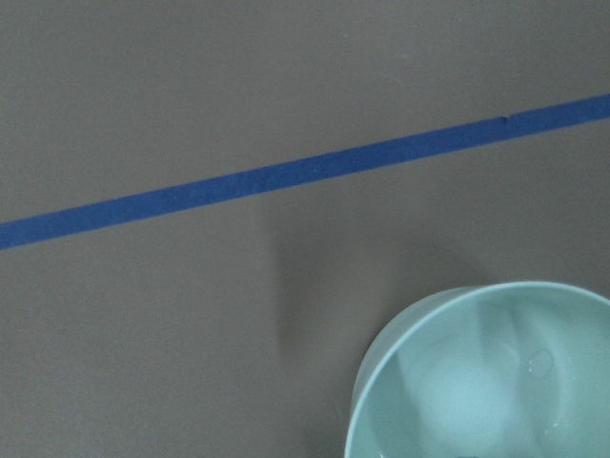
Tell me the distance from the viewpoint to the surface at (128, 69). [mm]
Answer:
173
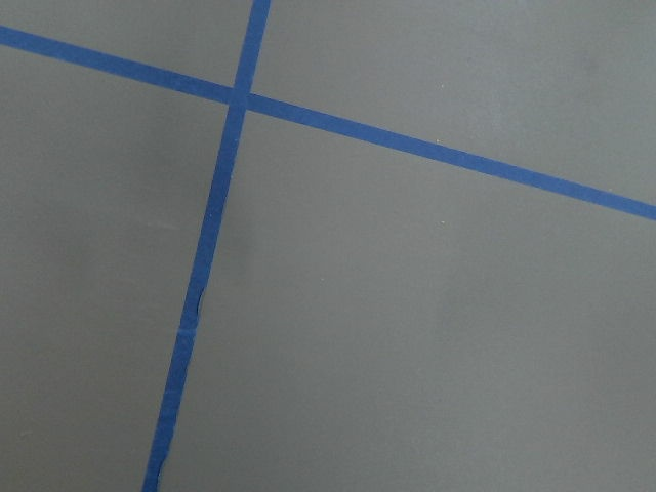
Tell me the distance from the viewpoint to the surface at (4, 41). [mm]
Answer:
254
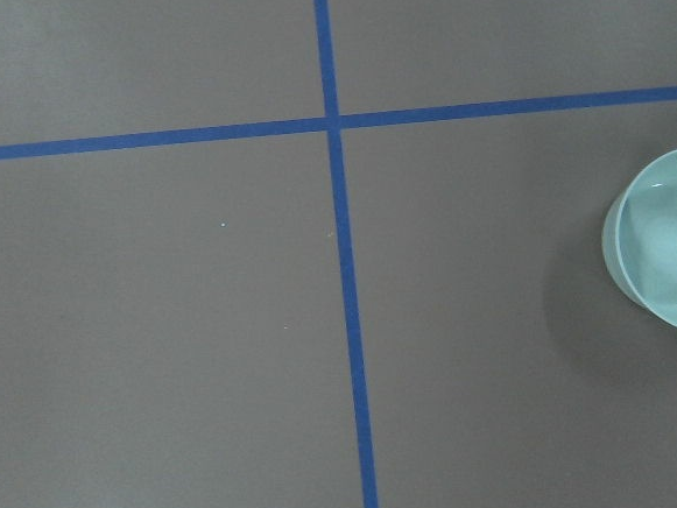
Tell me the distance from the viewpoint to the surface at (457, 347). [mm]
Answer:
387
